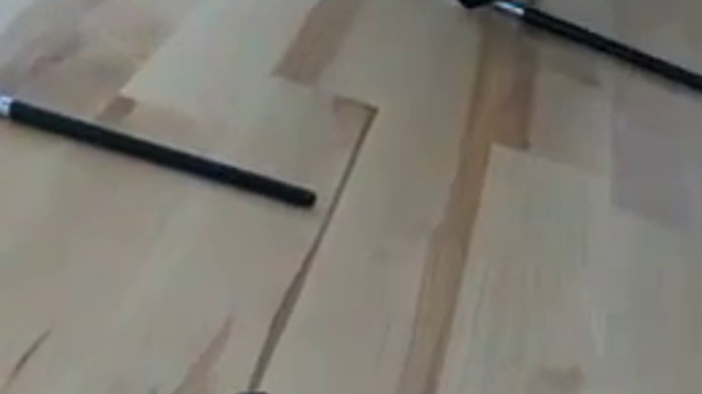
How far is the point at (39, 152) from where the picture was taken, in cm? 27.2
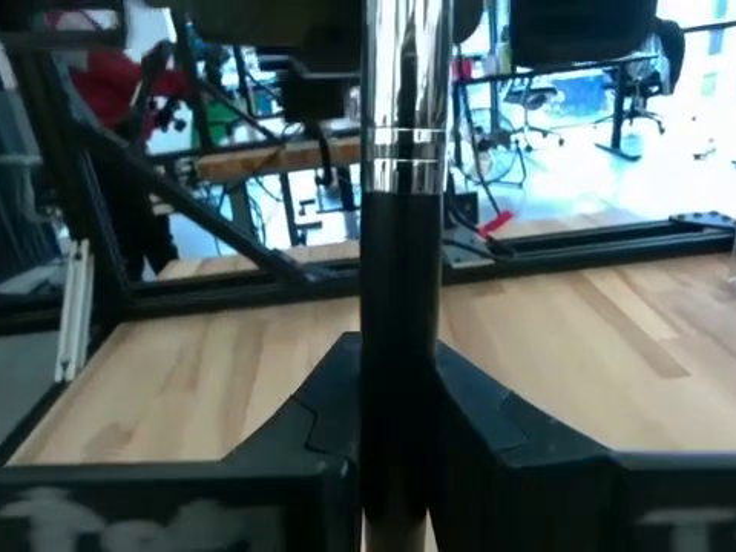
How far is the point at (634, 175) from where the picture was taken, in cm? 336.1
